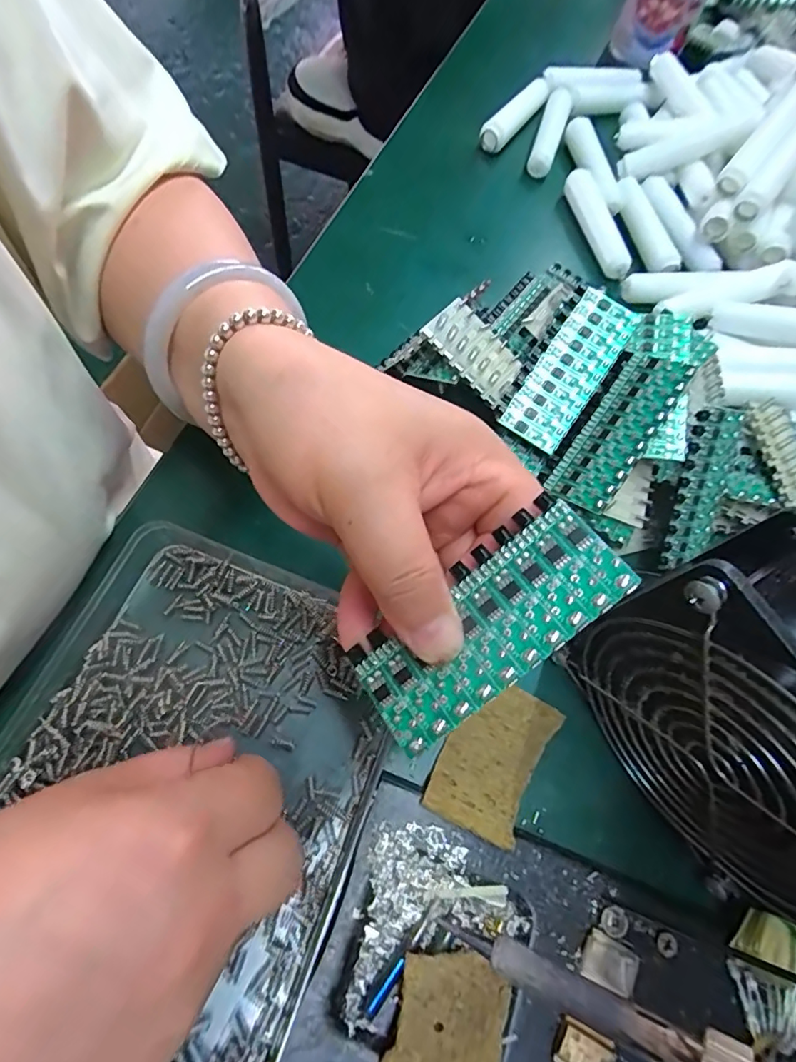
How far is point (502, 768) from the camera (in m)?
0.204
